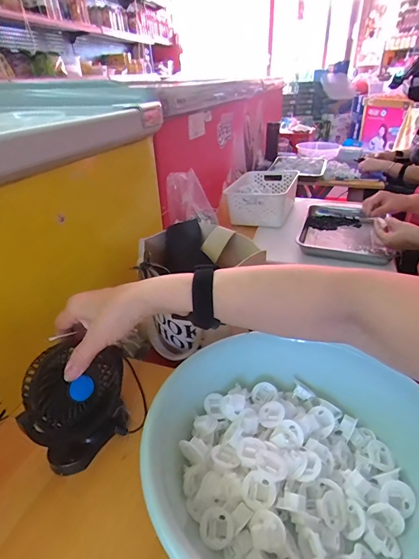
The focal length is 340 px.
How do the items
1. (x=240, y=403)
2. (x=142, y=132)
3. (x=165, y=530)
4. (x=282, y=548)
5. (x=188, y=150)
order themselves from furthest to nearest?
(x=188, y=150) > (x=142, y=132) > (x=240, y=403) > (x=282, y=548) > (x=165, y=530)

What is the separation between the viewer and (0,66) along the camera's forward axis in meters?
2.076

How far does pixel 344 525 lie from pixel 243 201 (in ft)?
3.067

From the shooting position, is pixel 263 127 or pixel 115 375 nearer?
pixel 115 375

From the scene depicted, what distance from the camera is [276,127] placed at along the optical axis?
5.526 ft

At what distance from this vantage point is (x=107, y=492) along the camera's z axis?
1.261 ft

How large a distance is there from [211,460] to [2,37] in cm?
269.1

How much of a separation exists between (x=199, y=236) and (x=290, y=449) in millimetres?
403

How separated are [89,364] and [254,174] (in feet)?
3.550

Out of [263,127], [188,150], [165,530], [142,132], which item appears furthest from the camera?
[263,127]

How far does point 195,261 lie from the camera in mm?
595

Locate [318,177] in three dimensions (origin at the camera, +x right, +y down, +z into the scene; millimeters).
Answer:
(493, -461, 1549)

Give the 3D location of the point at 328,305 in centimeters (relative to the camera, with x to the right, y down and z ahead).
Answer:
(10.6, 2.3, 30.4)

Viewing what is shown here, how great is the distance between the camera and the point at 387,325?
281 millimetres

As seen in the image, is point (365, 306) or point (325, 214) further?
point (325, 214)

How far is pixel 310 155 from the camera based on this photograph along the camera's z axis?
190.8cm

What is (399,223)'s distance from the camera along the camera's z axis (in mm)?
799

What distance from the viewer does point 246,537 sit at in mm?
321

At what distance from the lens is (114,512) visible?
371 millimetres

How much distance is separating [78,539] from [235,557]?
16.2 centimetres

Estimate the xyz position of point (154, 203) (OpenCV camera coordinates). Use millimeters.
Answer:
(-138, -188, 847)

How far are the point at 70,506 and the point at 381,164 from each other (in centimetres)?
177.3

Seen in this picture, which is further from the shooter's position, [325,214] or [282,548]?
[325,214]
